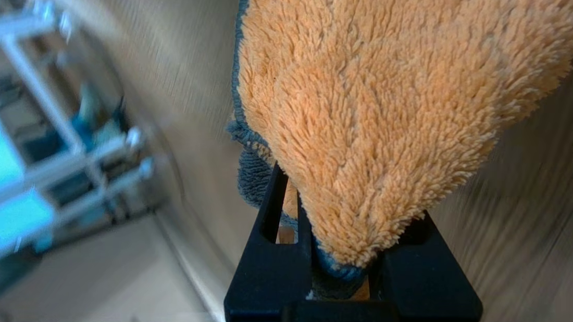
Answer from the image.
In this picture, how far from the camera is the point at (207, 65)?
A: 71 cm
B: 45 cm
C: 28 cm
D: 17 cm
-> B
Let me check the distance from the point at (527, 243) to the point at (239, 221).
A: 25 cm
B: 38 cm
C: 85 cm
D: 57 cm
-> D
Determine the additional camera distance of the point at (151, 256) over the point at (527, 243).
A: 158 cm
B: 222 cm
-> A
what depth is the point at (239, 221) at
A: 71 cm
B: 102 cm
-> A
